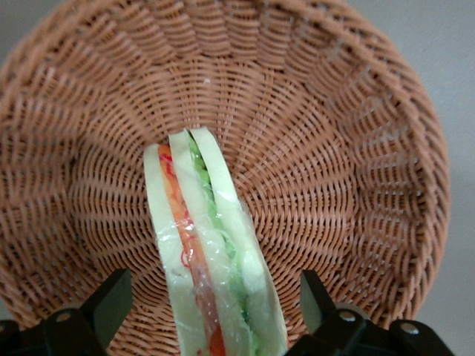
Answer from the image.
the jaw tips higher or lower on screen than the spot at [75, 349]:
higher
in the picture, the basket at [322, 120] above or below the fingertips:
above
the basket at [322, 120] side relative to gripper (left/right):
right
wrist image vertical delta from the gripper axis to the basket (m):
0.09 up
